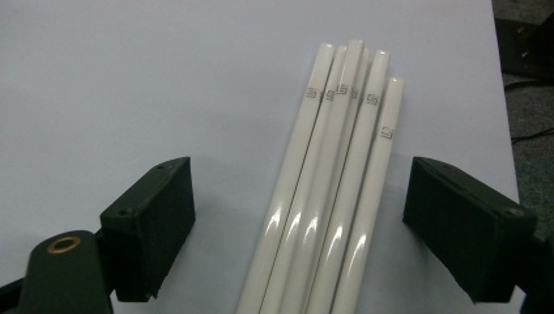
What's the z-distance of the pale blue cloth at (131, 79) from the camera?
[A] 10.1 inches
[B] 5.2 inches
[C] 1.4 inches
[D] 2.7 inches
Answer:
B
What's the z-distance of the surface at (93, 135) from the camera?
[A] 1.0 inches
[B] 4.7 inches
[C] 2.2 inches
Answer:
B
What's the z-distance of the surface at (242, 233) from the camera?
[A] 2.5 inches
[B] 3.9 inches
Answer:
B
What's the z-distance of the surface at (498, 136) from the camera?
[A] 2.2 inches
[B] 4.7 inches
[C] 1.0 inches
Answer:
B
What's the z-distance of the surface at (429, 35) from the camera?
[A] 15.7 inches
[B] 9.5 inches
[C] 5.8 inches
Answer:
C
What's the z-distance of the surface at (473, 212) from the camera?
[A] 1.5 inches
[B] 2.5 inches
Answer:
B
